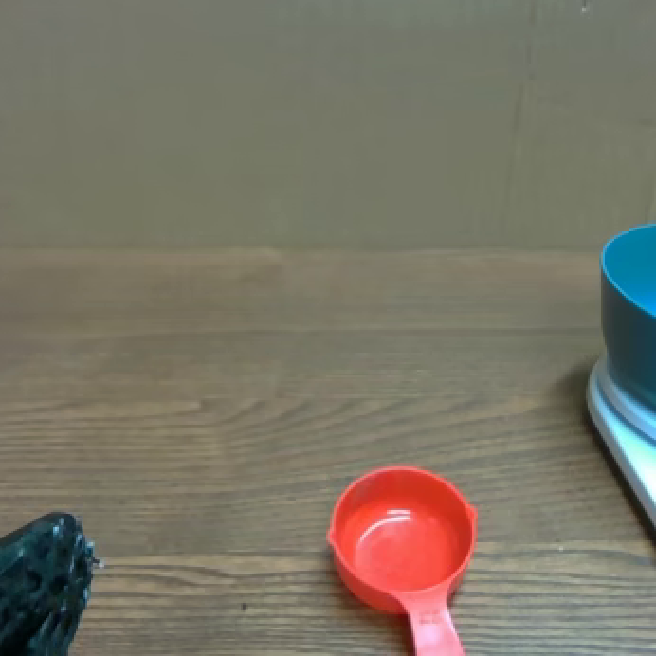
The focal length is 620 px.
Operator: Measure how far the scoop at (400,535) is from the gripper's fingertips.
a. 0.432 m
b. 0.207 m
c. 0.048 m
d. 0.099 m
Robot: b
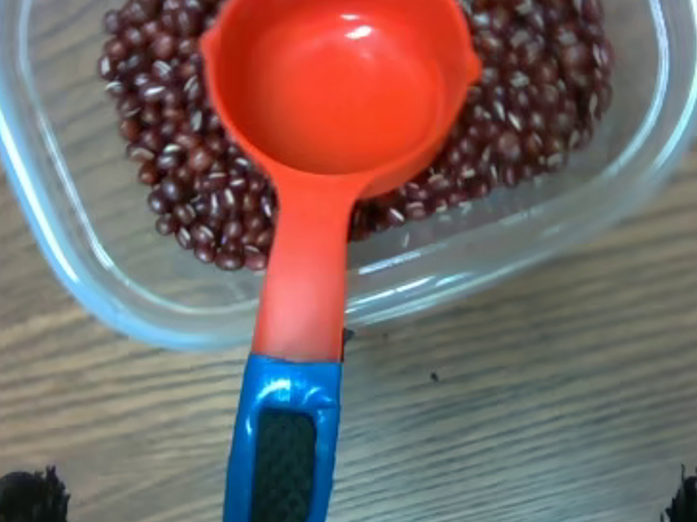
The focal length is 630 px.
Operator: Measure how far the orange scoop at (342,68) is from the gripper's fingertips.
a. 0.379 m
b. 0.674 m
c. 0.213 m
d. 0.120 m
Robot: d
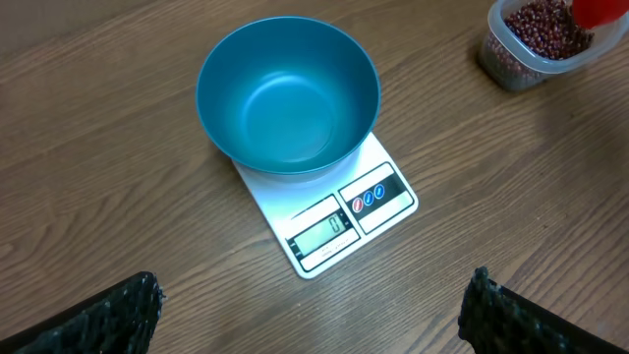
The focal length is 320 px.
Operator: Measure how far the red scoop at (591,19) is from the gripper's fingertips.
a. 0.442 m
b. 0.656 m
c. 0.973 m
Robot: a
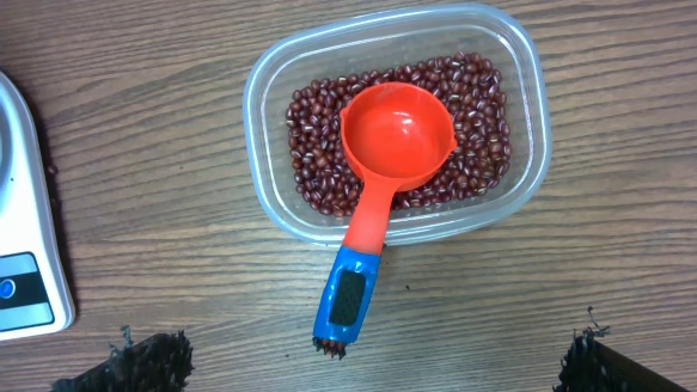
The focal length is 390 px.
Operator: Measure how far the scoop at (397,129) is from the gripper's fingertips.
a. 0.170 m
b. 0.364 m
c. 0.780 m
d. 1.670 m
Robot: a
